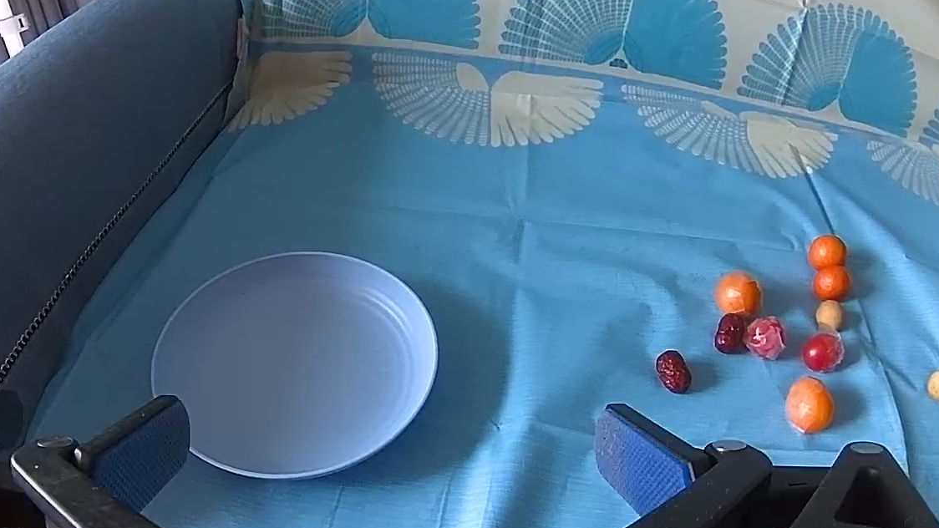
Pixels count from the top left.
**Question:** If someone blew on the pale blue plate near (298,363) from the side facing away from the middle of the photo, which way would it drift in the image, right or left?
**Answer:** right

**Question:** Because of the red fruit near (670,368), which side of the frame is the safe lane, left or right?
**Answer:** left

